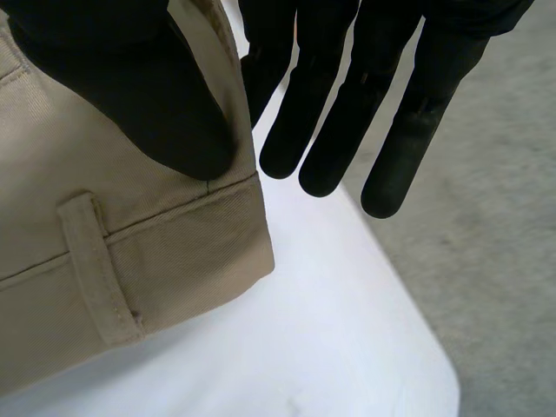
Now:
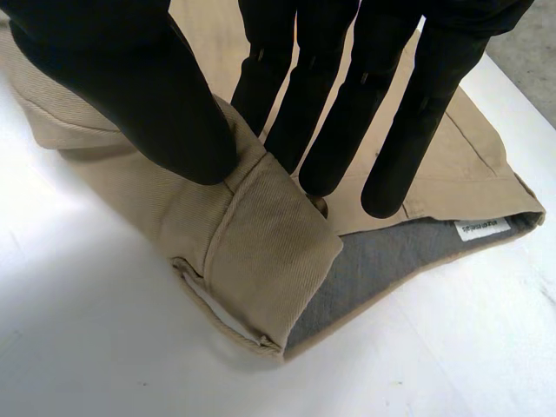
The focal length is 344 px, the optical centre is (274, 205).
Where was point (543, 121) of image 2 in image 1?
[352, 212]
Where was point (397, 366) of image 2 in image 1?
out of view
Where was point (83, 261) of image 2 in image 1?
out of view
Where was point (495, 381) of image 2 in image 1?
out of view
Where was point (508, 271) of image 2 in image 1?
[254, 389]
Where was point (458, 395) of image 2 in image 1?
out of view
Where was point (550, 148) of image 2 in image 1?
[349, 241]
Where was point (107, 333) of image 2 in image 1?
out of view
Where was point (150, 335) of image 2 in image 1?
out of view
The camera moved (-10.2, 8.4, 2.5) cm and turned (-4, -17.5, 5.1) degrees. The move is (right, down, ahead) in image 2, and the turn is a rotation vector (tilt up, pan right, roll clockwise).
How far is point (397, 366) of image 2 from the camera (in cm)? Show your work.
Same point in image 1: out of view, so can't triangulate
Depth ≈ 19.1 cm
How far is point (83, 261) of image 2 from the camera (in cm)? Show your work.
Same point in image 1: out of view, so can't triangulate
Depth ≈ 15.7 cm
